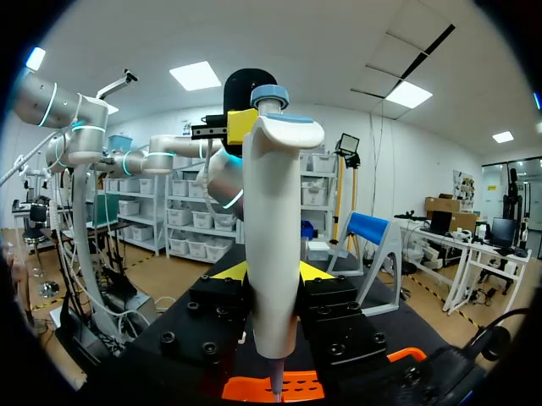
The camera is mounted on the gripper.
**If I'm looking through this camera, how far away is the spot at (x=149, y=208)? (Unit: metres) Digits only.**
2.80

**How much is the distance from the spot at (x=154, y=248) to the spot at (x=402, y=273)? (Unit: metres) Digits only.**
3.40

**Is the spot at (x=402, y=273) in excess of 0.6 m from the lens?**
yes

